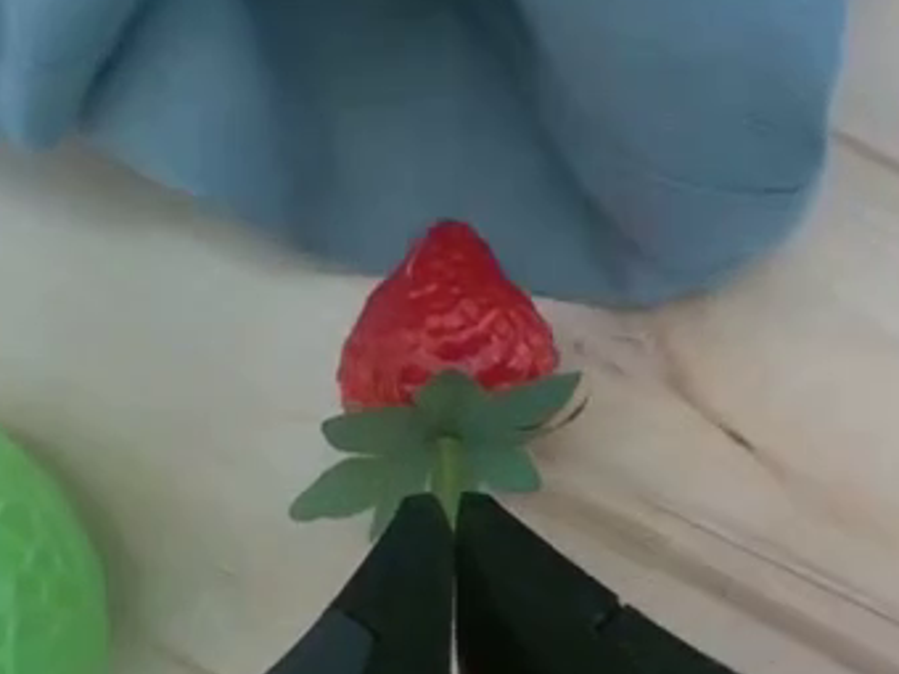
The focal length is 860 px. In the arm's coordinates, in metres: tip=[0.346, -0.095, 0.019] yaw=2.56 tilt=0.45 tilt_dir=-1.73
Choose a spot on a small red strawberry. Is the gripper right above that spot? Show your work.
Small red strawberry: pixel (453, 392)
Going straight down, the gripper lands at: (468, 505)
Gap right in the image ≈ 0.001 m
Gap up in the image ≈ 0.017 m
Image right, in the arm's axes = (cos(yaw), sin(yaw)) = (cos(2.56), sin(2.56)) = (-0.836, 0.549)
Image up, in the arm's axes = (-sin(yaw), cos(yaw)) = (-0.549, -0.836)
Move = gap right × image right + gap up × image up = 0.001 × (-0.836, 0.549) + 0.017 × (-0.549, -0.836) = (-0.010, -0.014) m
Target = tip + move = (0.346, -0.095) + (-0.010, -0.014) = (0.336, -0.109) m
Length of the move = √((-0.010)² + (-0.014)²) = 0.017 m
Lined up (within 0.02 m)? 0.017 < 0.02, so yes
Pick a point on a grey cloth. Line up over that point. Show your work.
Grey cloth: pixel (136, 30)
Going straight down, the gripper lands at: (468, 505)
Gap right in the image ≈ -0.043 m
Gap up in the image ≈ 0.067 m
Image right, in the arm's axes = (cos(yaw), sin(yaw)) = (cos(2.56), sin(2.56)) = (-0.836, 0.549)
Image up, in the arm's axes = (-sin(yaw), cos(yaw)) = (-0.549, -0.836)
Move = gap right × image right + gap up × image up = -0.043 × (-0.836, 0.549) + 0.067 × (-0.549, -0.836) = (-0.001, -0.080) m
Target = tip + move = (0.346, -0.095) + (-0.001, -0.080) = (0.345, -0.175) m
Length of the move = √((-0.001)² + (-0.080)²) = 0.080 m
Already lined up (within 0.02 m)? 0.080 ≥ 0.02, so no
